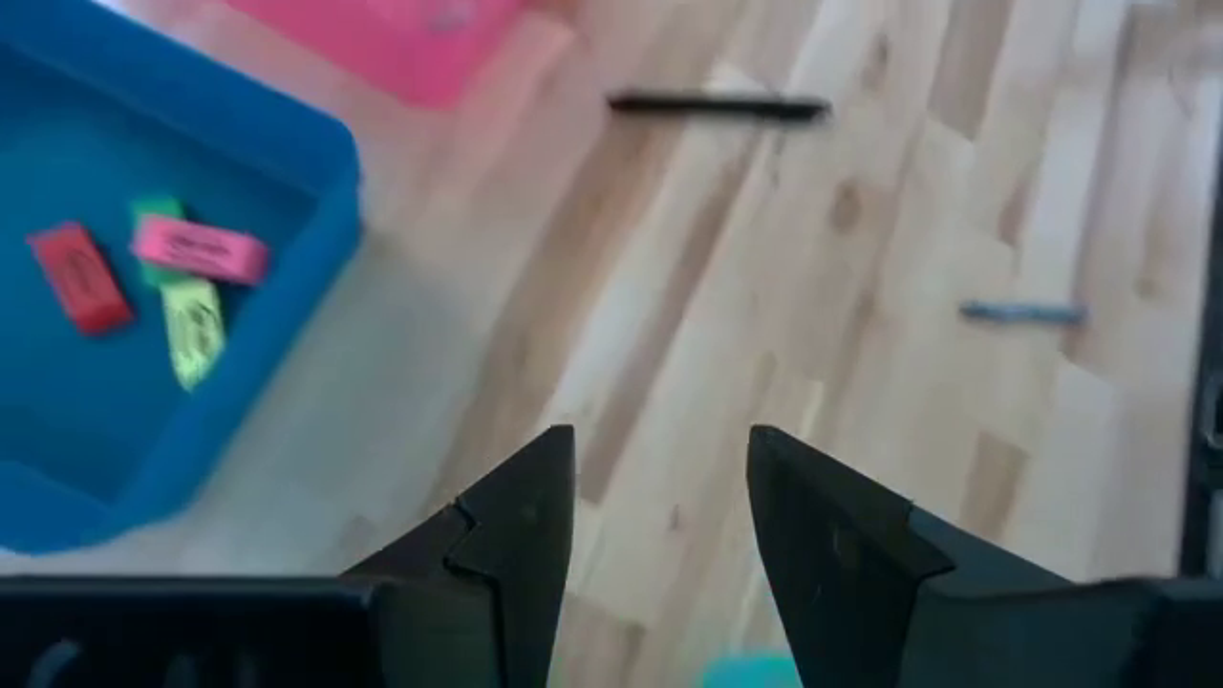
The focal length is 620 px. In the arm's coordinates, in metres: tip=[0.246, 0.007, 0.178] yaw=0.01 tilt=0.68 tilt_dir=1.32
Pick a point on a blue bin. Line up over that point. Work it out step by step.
Blue bin: pixel (134, 123)
Going straight down, the gripper lands at: (556, 511)
Error right in the image ≈ -0.214 m
Error up in the image ≈ 0.184 m
Image right, in the arm's axes = (cos(yaw), sin(yaw)) = (cos(0.01), sin(0.01)) = (1.000, 0.010)
Image up, in the arm's axes = (-sin(yaw), cos(yaw)) = (-0.010, 1.000)
Move = error right · image right + error up · image up = -0.214 · (1.000, 0.010) + 0.184 · (-0.010, 1.000) = (-0.216, 0.182) m
Target = tip + move = (0.246, 0.007) + (-0.216, 0.182) = (0.030, 0.189) m
Distance to move = √((-0.216)² + 0.182²) = 0.282 m
Lined up before moving (within 0.02 m)? 0.282 ≥ 0.02, so no
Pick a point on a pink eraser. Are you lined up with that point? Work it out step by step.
Pink eraser: pixel (211, 251)
Going straight down, the gripper lands at: (556, 511)
Error right in the image ≈ -0.163 m
Error up in the image ≈ 0.114 m
Image right, in the arm's axes = (cos(yaw), sin(yaw)) = (cos(0.01), sin(0.01)) = (1.000, 0.010)
Image up, in the arm's axes = (-sin(yaw), cos(yaw)) = (-0.010, 1.000)
Move = error right · image right + error up · image up = -0.163 · (1.000, 0.010) + 0.114 · (-0.010, 1.000) = (-0.164, 0.112) m
Target = tip + move = (0.246, 0.007) + (-0.164, 0.112) = (0.082, 0.119) m
Distance to move = √((-0.164)² + 0.112²) = 0.199 m
Lined up (within 0.02 m)? 0.199 ≥ 0.02, so no
